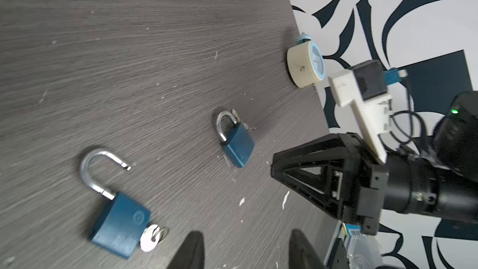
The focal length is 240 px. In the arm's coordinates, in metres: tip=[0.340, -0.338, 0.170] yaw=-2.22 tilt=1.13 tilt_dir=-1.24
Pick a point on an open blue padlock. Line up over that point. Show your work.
Open blue padlock: pixel (119, 226)
Going straight down, the gripper lands at: (96, 232)
Offset right in the picture ≈ 0.016 m
Offset up in the picture ≈ 0.003 m
Picture right, in the arm's axes = (cos(yaw), sin(yaw)) = (cos(-2.22), sin(-2.22)) = (-0.605, -0.797)
Picture up, in the arm's axes = (-sin(yaw), cos(yaw)) = (0.797, -0.605)
Move = offset right × picture right + offset up × picture up = 0.016 × (-0.605, -0.797) + 0.003 × (0.797, -0.605) = (-0.007, -0.015) m
New position = tip + move = (0.340, -0.338) + (-0.007, -0.015) = (0.333, -0.353) m
Length of the move = √((-0.007)² + (-0.015)²) = 0.017 m
Lined up before moving (within 0.02 m)? 0.017 < 0.02, so yes
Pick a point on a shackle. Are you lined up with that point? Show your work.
Shackle: pixel (99, 167)
Going straight down, the gripper lands at: (96, 232)
Offset right in the picture ≈ -0.002 m
Offset up in the picture ≈ 0.046 m
Picture right, in the arm's axes = (cos(yaw), sin(yaw)) = (cos(-2.22), sin(-2.22)) = (-0.605, -0.797)
Picture up, in the arm's axes = (-sin(yaw), cos(yaw)) = (0.797, -0.605)
Move = offset right × picture right + offset up × picture up = -0.002 × (-0.605, -0.797) + 0.046 × (0.797, -0.605) = (0.038, -0.026) m
New position = tip + move = (0.340, -0.338) + (0.038, -0.026) = (0.378, -0.364) m
Length of the move = √(0.038² + (-0.026)²) = 0.046 m
Lined up (within 0.02 m)? 0.046 ≥ 0.02, so no
